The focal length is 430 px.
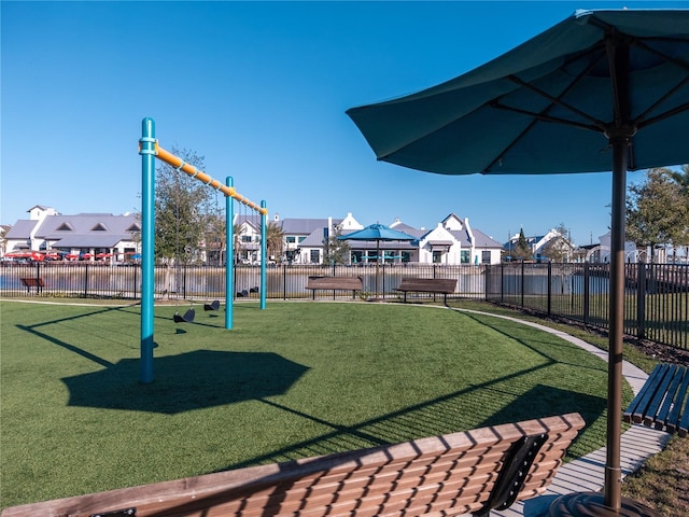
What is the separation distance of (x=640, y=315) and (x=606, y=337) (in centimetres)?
89

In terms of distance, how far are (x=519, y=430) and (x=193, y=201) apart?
55.6 feet

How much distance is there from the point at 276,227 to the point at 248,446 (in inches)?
2274

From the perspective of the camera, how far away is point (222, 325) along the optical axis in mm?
10797

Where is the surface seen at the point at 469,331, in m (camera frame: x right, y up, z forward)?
(2.88, -1.67, 9.95)

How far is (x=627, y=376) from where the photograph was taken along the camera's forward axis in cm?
630

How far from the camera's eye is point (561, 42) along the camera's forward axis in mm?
2031

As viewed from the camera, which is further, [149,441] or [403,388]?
[403,388]

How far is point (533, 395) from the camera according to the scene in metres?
5.34

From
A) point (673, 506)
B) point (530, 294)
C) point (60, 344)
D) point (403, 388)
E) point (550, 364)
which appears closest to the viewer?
point (673, 506)

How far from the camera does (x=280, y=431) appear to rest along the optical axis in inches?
167

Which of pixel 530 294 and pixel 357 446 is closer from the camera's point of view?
pixel 357 446

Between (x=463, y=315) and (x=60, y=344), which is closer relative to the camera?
(x=60, y=344)

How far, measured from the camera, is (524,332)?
392 inches

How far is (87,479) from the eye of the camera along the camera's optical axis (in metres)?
3.28

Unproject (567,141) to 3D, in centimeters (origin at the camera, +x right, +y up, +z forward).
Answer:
(213, 111, 413)

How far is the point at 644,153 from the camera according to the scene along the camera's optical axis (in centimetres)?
416

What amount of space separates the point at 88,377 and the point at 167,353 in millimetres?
1717

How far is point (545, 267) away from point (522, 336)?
5.56m

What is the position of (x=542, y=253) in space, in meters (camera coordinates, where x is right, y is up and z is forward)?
(27.04, 0.66, 59.28)

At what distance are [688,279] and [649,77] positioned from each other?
21.7 feet

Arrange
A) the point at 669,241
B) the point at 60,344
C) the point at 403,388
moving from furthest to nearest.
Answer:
the point at 669,241
the point at 60,344
the point at 403,388

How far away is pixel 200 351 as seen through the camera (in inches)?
312
